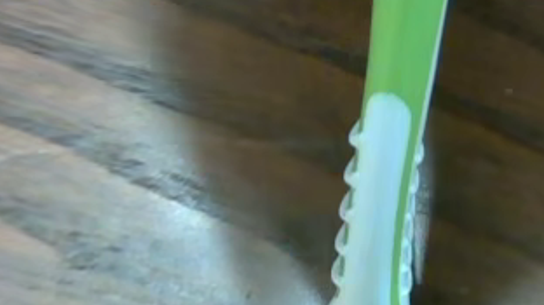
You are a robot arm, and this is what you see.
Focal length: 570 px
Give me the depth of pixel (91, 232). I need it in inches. about 3.5 in
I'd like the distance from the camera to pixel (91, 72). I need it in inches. about 3.0 in
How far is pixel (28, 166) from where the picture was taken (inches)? about 3.4 in
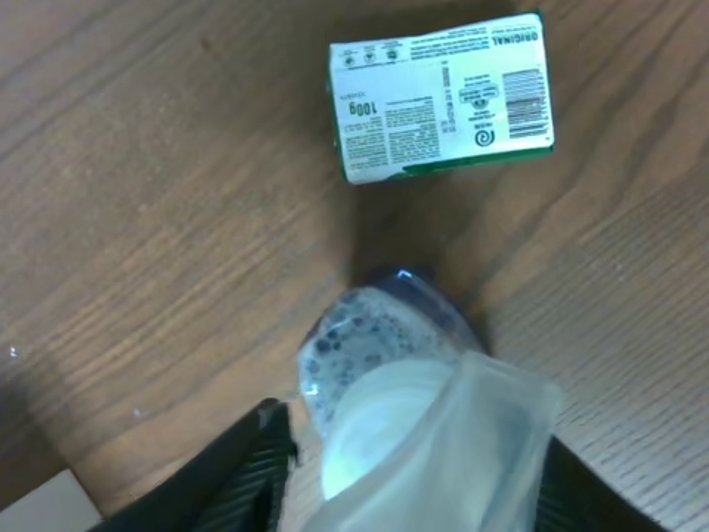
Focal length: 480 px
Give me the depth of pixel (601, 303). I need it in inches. about 8.2 in
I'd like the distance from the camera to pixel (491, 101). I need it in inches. about 7.2 in
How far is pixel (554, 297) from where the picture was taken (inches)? about 8.4 in
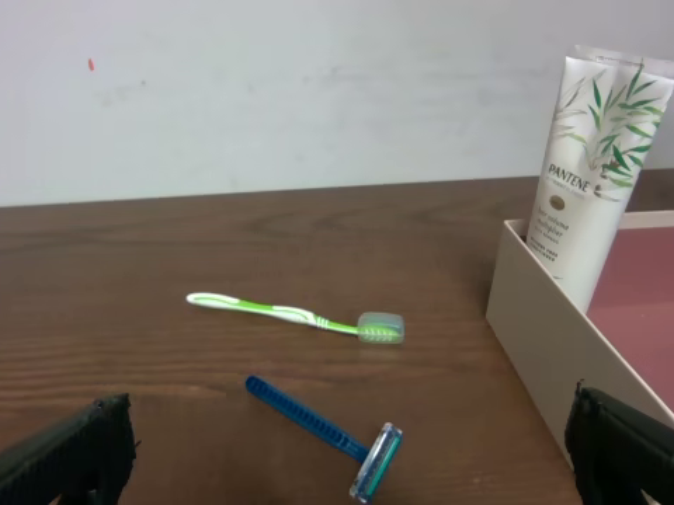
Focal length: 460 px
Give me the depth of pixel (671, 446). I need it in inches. about 2.6 in
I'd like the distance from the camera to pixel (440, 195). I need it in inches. about 23.4 in
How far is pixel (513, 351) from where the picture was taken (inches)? about 13.3 in
